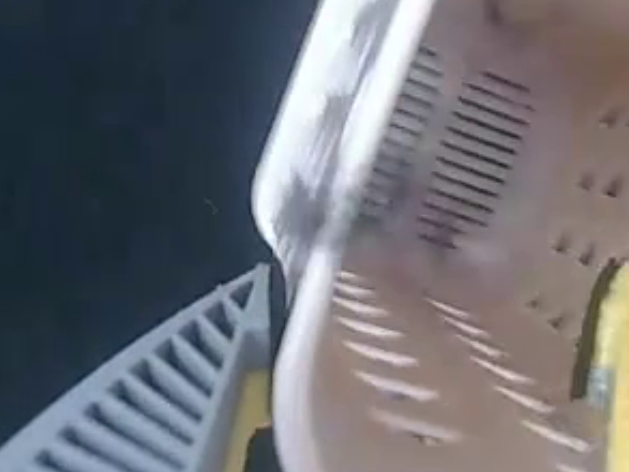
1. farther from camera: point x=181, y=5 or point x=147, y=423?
point x=181, y=5
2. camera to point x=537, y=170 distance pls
9.9 in
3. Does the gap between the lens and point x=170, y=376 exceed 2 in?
yes
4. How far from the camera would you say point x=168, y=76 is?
10.4 in
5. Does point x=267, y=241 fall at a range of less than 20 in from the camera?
yes
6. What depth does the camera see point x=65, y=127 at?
10.6 in
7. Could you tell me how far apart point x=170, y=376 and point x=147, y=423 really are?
0.3 in
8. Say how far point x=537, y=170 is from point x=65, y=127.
5.0 in
